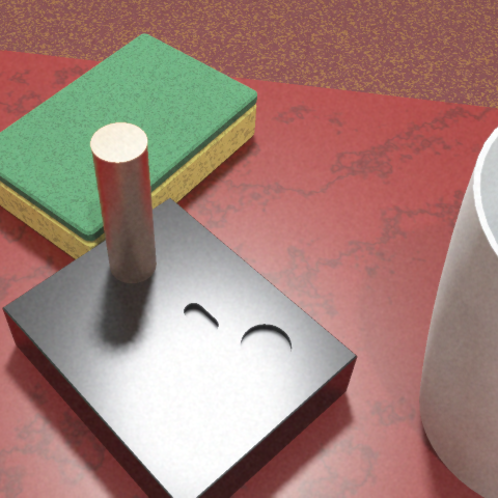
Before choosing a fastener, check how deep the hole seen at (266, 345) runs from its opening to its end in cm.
0.3 cm
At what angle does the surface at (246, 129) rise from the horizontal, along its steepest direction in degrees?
90°
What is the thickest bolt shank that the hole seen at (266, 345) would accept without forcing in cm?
1.8 cm
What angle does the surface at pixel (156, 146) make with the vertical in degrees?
90°
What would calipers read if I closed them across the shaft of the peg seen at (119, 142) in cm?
1.7 cm
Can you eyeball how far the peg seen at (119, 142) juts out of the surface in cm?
6.2 cm
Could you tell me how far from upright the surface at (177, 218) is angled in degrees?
90°
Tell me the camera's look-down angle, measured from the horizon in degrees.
52°
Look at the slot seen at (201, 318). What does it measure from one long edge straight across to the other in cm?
0.7 cm
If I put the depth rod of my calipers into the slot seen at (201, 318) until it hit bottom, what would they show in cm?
0.4 cm
